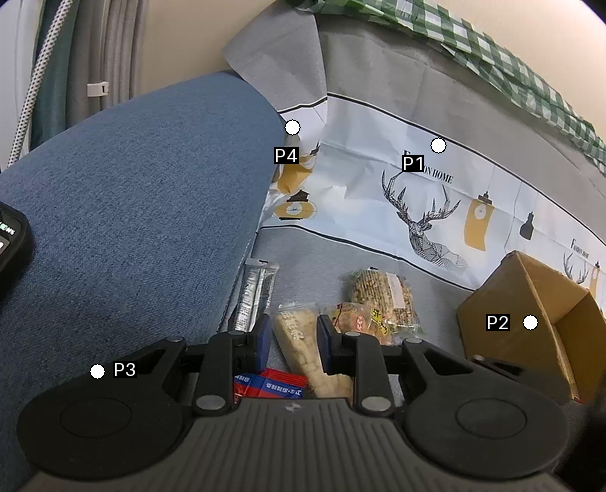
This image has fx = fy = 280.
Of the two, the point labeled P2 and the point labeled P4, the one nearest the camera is the point labeled P2.
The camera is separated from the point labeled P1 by 0.462 m.
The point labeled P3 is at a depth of 0.061 m.
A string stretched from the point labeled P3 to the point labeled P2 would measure 0.348 m.
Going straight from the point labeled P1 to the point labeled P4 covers 0.300 m.
